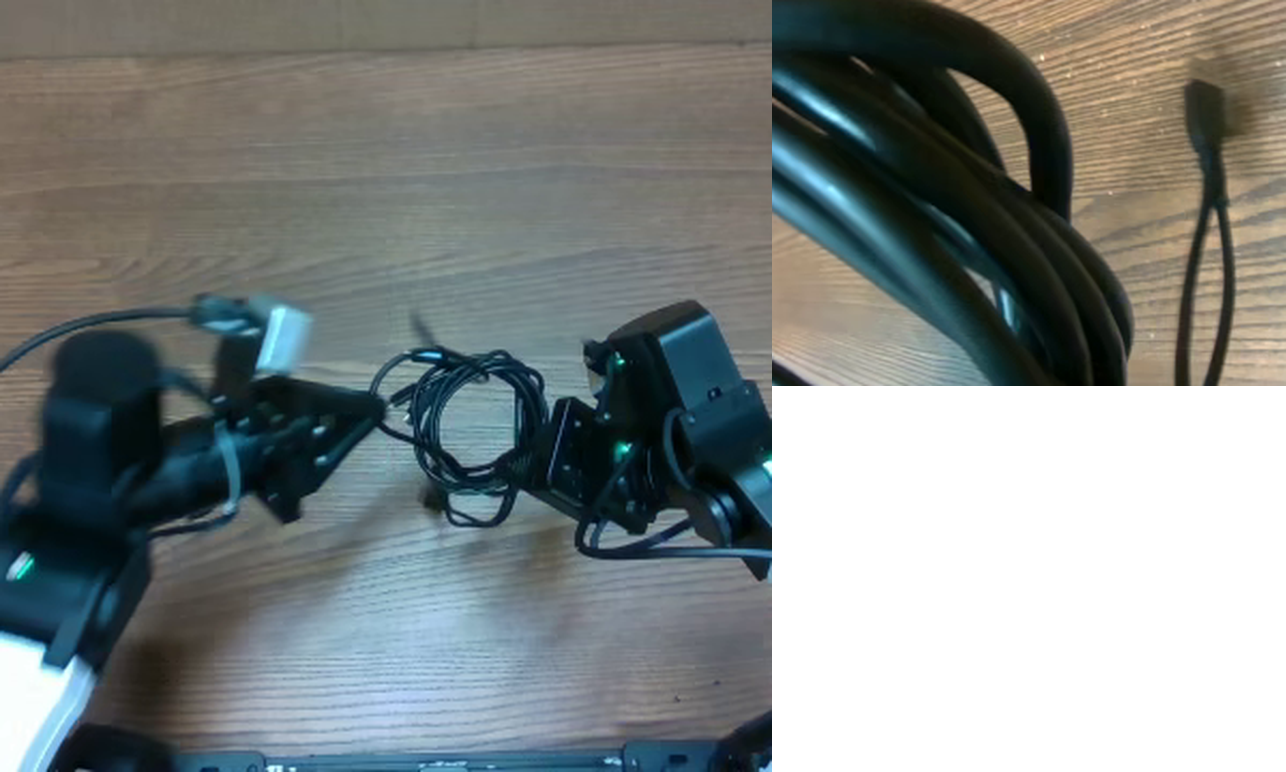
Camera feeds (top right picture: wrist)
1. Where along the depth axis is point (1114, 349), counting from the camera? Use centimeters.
Around 8.0 centimeters.
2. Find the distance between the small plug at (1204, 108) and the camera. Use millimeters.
Somewhere near 247 millimeters.
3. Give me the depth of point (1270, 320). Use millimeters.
Roughly 251 millimeters.
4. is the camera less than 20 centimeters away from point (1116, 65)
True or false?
False.
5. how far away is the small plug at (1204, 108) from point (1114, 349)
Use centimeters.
Around 18.9 centimeters.
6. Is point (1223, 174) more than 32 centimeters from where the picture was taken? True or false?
False.
